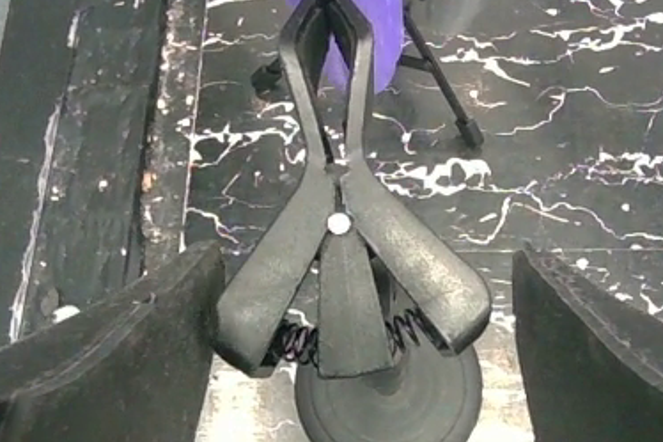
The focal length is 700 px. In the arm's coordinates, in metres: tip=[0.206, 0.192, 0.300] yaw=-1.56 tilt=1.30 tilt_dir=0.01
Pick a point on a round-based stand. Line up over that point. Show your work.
Round-based stand: at (389, 428)
Going straight down, the gripper lands at: (364, 261)
Gap right in the image ≈ 0.005 m
Gap up in the image ≈ -0.012 m
Image right, in the arm's axes = (cos(yaw), sin(yaw)) = (cos(-1.56), sin(-1.56)) = (0.011, -1.000)
Image up, in the arm's axes = (-sin(yaw), cos(yaw)) = (1.000, 0.011)
Move = gap right × image right + gap up × image up = 0.005 × (0.011, -1.000) + (-0.012) × (1.000, 0.011) = (-0.012, -0.005) m
Target = tip + move = (0.206, 0.192) + (-0.012, -0.005) = (0.194, 0.187) m
Distance to move = √((-0.012)² + (-0.005)²) = 0.013 m
Lined up before the move (within 0.02 m)? 0.013 < 0.02, so yes
